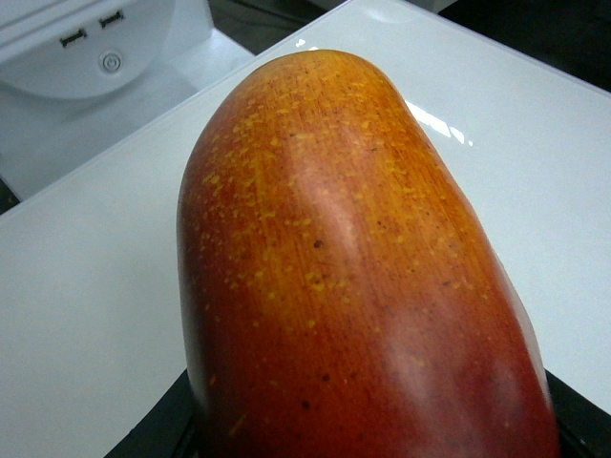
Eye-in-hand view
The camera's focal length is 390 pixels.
Q1. From this vantage point, how far off is the mango at pixel (353, 268)?
A. 0.056m
B. 0.217m
C. 0.110m
A1. A.

Q2. Tell me how far into the scene the spot at (69, 218) sits, measured from the camera.
A. 0.054m
B. 0.120m
C. 0.180m
D. 0.080m
A2. C.

Q3. Taking the spot at (550, 250) as the closer one, how much farther is the spot at (136, 137)?
A. 0.060m
B. 0.029m
A3. B.

Q4. Not the pixel distance, the real one: how far is the spot at (550, 250) from the spot at (136, 137)?
A. 0.210m
B. 0.097m
A4. A.

Q5. Length of the straight line joining the mango at pixel (353, 268) and the spot at (69, 218)?
A. 0.174m
B. 0.305m
A5. A.

Q6. please estimate depth for the spot at (335, 106)
A. 0.044m
B. 0.028m
C. 0.068m
A6. C.

Q7. Distance between the spot at (578, 260) and the spot at (194, 171) please
A. 1.548m
B. 0.357m
C. 0.743m
D. 0.171m
A7. D.

